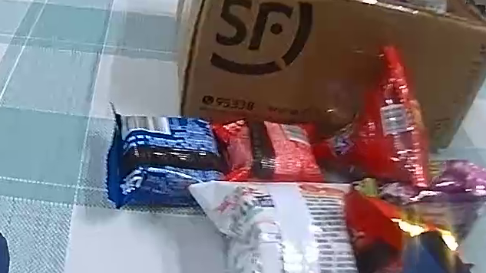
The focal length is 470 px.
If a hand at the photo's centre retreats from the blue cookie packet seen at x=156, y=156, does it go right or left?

right

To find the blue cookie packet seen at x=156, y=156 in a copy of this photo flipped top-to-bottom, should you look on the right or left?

left

